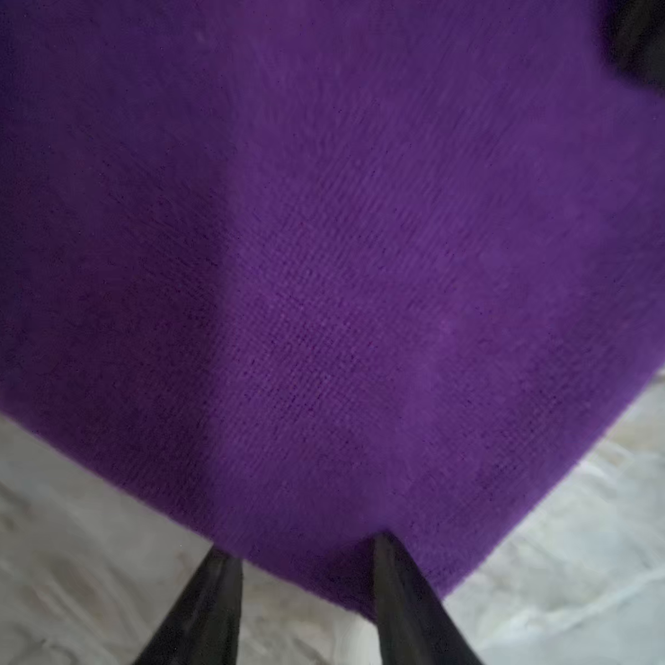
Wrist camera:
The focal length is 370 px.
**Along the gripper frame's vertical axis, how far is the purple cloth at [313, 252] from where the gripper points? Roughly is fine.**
The gripper should go 7 cm up.

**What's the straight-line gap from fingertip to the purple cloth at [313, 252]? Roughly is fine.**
7 cm from the fingertips.

